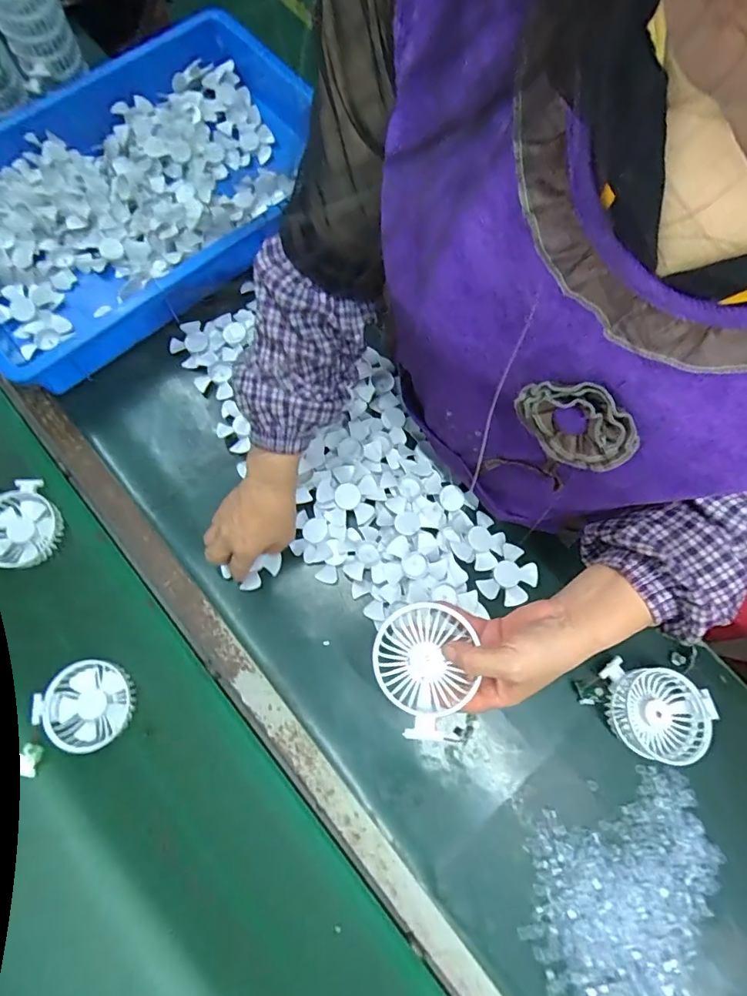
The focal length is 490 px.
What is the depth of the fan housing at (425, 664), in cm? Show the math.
Edge pixels: (425, 602), (425, 741)
Real size ≈ 11.8 cm
Size in pixels = 741 - 602 = 139 px
Distance = focal length * real size / size in pixels = 490 * 11.8 / 139 = 41.6 cm
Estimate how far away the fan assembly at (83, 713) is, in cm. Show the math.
Edge pixels: (31, 707), (136, 707)
Real size ≈ 11.5 cm
Size in pixels = 136 - 31 = 105 px
Distance = focal length * real size / size in pixels = 490 * 11.5 / 105 = 53.7 cm
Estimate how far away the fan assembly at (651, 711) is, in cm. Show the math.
Edge pixels: (599, 677), (717, 712)
Real size ≈ 13.2 cm
Size in pixels = sqrt((717 - 599)^2 + (712 - 677)^2) = 123 px
Distance = focal length * real size / size in pixels = 490 * 13.2 / 123 = 52.6 cm
